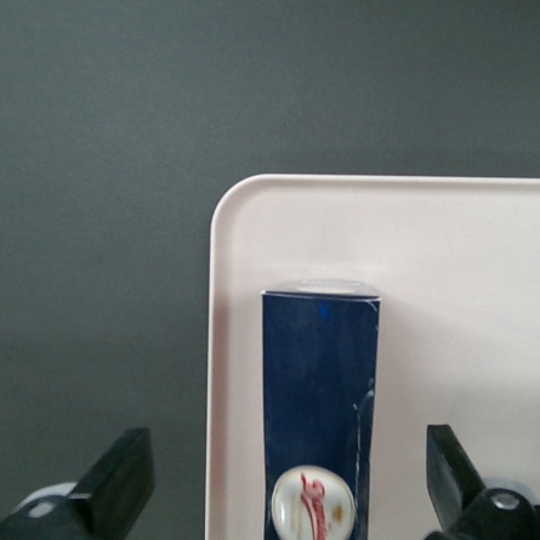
The box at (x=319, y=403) lies roughly 4.5cm from the fingertips.
